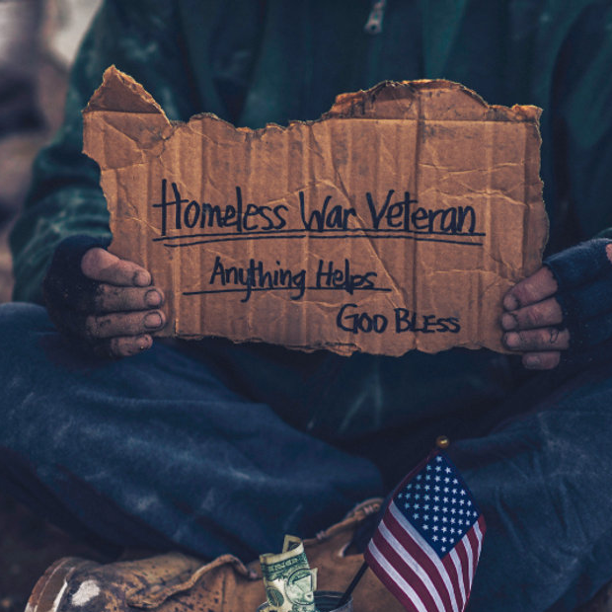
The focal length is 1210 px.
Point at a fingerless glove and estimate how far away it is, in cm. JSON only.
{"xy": [598, 301], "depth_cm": 89.3}
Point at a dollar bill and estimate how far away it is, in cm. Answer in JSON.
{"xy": [289, 581], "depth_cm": 86.6}
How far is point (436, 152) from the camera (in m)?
0.915
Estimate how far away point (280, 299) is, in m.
0.938
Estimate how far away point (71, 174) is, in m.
1.115
